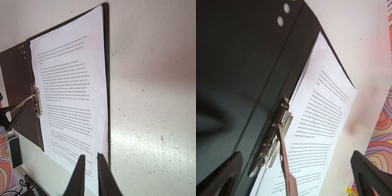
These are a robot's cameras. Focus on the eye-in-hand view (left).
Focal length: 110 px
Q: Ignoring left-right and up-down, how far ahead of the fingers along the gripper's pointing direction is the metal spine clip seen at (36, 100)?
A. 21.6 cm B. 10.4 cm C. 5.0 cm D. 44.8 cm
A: A.
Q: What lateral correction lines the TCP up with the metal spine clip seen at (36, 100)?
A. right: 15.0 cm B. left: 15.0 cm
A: B.
